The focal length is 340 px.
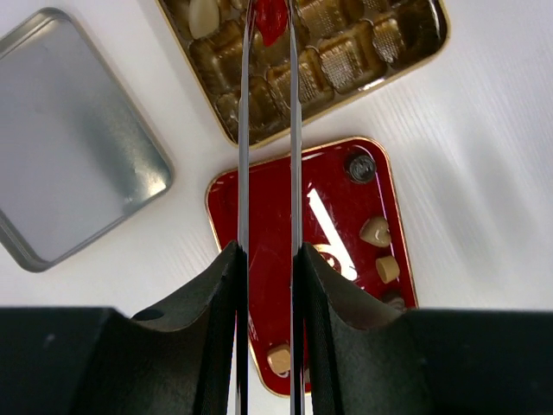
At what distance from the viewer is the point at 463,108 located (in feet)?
0.985

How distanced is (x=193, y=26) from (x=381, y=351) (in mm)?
291

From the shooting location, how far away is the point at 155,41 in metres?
0.297

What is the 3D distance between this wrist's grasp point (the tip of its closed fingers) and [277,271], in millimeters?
191

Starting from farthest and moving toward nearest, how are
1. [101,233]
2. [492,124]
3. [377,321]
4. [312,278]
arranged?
1. [101,233]
2. [492,124]
3. [312,278]
4. [377,321]

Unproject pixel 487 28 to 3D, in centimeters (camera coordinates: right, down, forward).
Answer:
(18.0, -15.5, 28.6)

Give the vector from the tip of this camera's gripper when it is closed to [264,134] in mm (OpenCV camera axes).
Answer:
(-7, -82, 139)

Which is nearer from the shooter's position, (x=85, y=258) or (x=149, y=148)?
(x=149, y=148)

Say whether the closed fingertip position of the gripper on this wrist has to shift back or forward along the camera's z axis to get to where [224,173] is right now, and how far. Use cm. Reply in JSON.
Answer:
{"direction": "forward", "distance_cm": 15.2}

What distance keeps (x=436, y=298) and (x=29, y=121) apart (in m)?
0.428

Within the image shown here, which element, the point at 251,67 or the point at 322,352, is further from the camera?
the point at 251,67

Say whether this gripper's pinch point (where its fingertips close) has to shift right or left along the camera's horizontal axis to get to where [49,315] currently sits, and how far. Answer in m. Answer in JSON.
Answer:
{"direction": "left", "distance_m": 0.020}

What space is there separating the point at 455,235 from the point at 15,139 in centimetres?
43.0

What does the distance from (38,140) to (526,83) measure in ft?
1.468

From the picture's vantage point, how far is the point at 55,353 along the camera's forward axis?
1.24 inches

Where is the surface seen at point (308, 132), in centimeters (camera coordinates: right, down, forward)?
(2.9, -7.0, 30.8)

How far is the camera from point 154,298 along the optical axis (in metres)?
0.347

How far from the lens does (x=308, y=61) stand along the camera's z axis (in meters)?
0.286

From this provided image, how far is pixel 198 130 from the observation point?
1.021ft

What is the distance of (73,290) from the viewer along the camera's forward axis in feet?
1.141

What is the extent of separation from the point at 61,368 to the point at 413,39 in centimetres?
31.1

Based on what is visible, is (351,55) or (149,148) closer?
(351,55)

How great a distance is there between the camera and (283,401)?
367 mm

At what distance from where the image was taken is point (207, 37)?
27.3cm

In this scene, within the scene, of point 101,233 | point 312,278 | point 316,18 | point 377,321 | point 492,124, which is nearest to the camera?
point 377,321

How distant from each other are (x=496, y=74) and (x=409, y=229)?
0.155 metres

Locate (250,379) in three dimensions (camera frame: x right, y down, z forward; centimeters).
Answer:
(-2.9, 18.3, 36.2)
